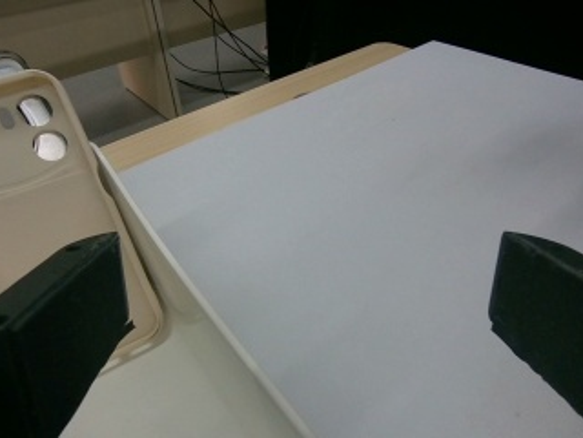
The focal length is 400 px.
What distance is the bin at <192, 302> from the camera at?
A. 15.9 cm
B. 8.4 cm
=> A
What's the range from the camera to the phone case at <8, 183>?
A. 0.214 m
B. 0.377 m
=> A
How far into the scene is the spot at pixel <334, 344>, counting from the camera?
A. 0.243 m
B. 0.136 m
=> A
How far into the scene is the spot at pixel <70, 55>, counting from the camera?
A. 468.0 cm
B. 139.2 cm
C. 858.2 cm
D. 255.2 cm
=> B
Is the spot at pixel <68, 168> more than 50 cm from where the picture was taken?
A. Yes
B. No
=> B
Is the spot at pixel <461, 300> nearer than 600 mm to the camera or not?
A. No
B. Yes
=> B
